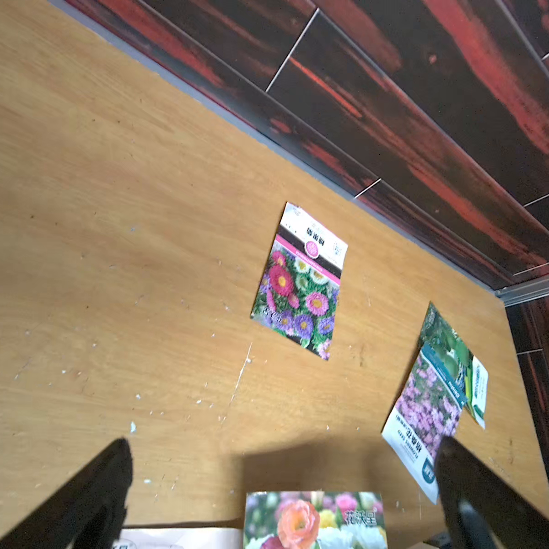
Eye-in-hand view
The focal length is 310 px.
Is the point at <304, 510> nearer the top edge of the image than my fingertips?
No.
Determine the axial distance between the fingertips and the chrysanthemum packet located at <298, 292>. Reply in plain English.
Ignoring sideways offset, the chrysanthemum packet located at <298, 292> is ahead of the fingertips along the gripper's axis by 10.7 inches.
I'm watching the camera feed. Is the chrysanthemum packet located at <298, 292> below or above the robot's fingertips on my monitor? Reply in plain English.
The chrysanthemum packet located at <298, 292> appears above the robot's fingertips in the image.
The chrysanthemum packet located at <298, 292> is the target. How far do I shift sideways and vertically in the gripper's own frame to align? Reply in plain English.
In the gripper's frame, pointing the fingers straight at the chrysanthemum packet located at <298, 292> calls for a shift of 1.1 inches right and 3.9 inches down.
